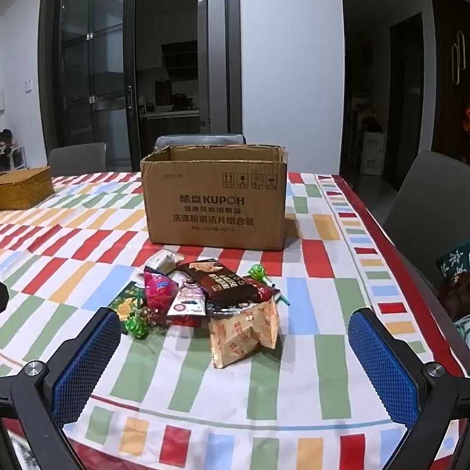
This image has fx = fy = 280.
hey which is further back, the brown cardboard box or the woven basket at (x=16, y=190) the woven basket
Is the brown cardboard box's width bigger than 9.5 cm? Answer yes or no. yes
